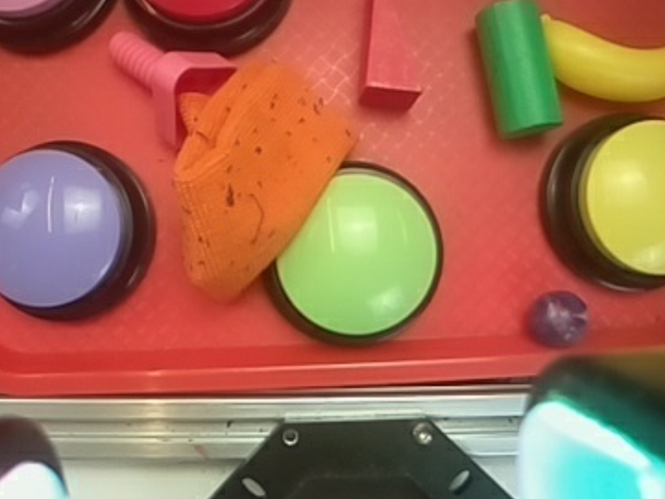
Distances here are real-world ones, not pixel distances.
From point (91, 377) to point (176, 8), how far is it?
17.6 centimetres

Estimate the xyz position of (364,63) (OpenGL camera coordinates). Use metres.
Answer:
(0.015, 0.086, -0.281)

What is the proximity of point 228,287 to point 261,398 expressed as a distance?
71 millimetres

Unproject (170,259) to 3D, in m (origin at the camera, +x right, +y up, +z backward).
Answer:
(-0.079, -0.005, -0.296)

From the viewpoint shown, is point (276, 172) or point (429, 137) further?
point (429, 137)

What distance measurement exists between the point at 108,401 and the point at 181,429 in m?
0.038

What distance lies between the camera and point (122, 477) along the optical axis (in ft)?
0.948

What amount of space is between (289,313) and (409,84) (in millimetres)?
119

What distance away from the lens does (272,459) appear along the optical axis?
265mm

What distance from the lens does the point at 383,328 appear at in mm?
273

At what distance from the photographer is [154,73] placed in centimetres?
25.9

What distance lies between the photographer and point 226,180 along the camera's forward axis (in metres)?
0.223

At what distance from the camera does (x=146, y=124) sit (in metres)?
0.298

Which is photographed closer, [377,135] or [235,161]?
[235,161]

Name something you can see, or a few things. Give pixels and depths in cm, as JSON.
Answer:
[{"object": "small red wedge block", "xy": [386, 48], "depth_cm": 27.3}]

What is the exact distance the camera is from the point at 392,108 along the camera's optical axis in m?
0.298

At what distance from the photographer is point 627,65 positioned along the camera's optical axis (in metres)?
0.289
